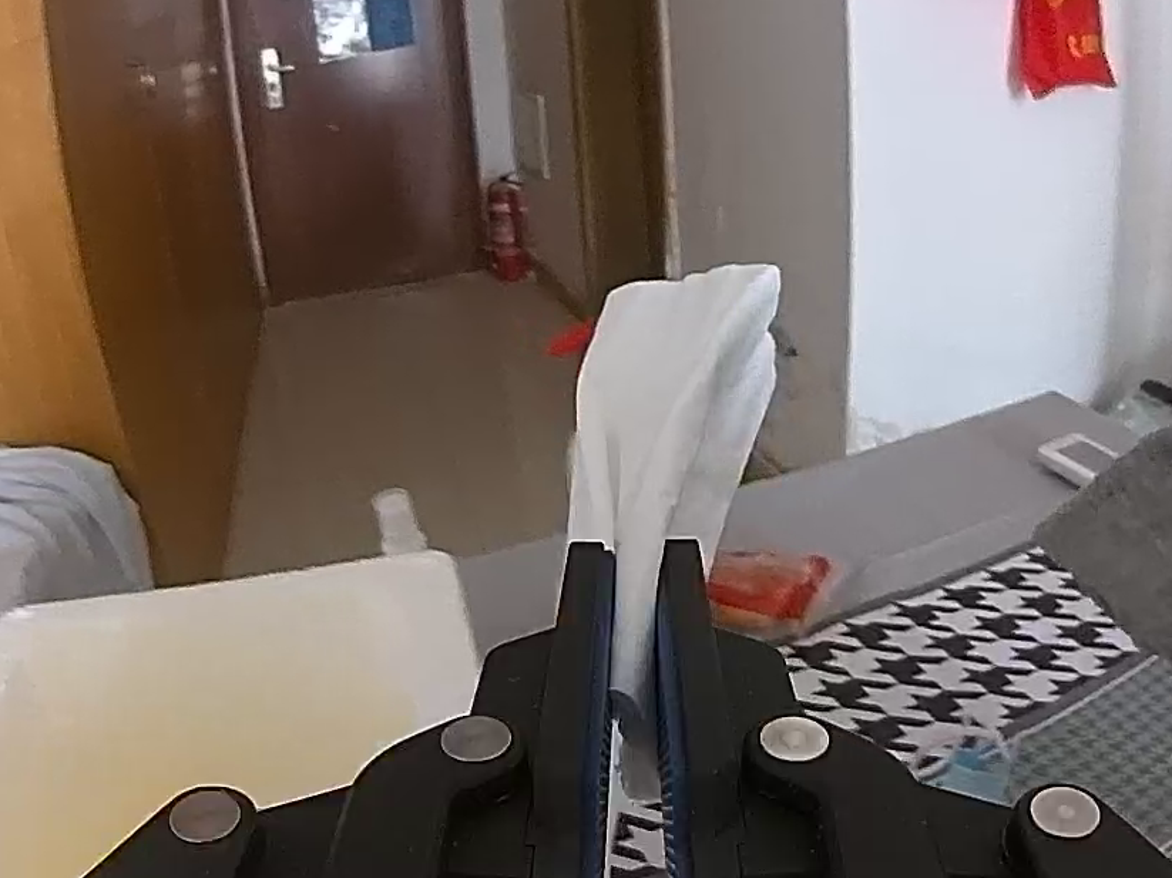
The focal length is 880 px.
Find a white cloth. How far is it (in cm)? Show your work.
Pixel: (674, 393)
Edge pixels: (572, 493), (718, 536)
Span in the image = √((718 − 572)² + (536 − 493)²) = 152 px
Real span ≈ 2.3 cm
Distance = focal length × real span / span in the image = 880 × 2.3 / 152 = 13.3 cm
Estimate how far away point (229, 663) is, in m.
0.275
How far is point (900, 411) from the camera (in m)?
1.663
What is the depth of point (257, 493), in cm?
217.0
